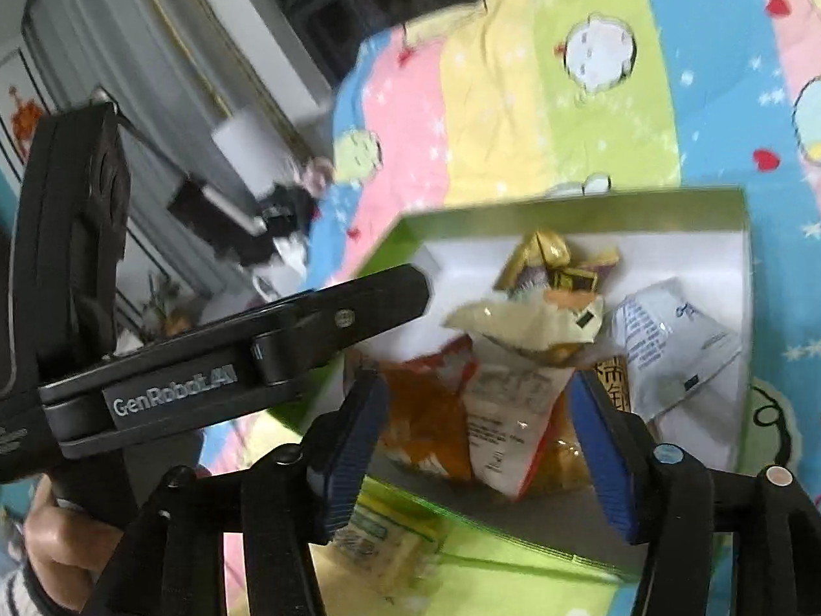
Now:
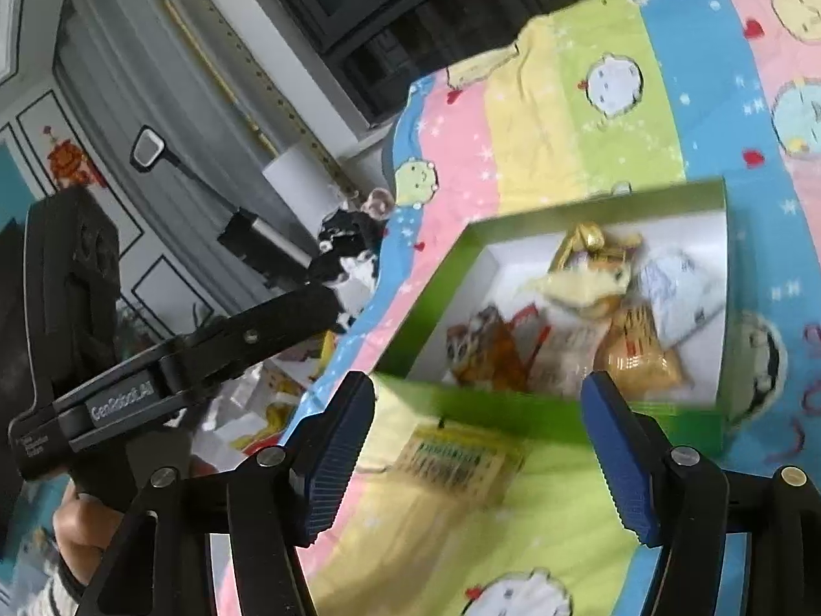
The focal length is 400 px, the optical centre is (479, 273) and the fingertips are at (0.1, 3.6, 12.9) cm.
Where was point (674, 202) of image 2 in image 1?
[671, 211]
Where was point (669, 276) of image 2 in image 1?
[657, 321]
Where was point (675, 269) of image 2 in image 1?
[665, 311]
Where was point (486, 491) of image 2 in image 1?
[393, 576]
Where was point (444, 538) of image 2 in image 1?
out of view
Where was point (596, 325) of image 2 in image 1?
[552, 372]
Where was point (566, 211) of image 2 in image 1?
[524, 209]
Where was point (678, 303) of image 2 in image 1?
[666, 362]
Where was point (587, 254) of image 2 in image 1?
[545, 273]
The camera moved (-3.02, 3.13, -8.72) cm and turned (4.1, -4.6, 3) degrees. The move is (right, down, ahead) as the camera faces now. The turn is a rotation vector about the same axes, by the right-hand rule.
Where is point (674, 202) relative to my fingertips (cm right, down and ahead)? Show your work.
Same point in image 1: (671, 211)
Lens distortion: too large to triangulate
Depth ≈ 30.4 cm
Right of the camera ≈ 16.4 cm
Down from the camera ≈ -6.0 cm
Offset = (right, down, depth) - fingertips = (16.4, -6.0, 30.4) - (0.1, 3.6, 12.9) = (16.3, -9.6, 17.5) cm
Would the fingertips close on that exact spot? no
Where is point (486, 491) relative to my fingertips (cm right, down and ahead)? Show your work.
Same point in image 1: (393, 576)
Lens distortion: too large to triangulate
Depth ≈ 24.9 cm
Right of the camera ≈ 0.5 cm
Down from the camera ≈ 15.1 cm
Offset = (right, down, depth) - fingertips = (0.5, 15.1, 24.9) - (0.1, 3.6, 12.9) = (0.4, 11.5, 12.0) cm
Would the fingertips close on that exact spot? no
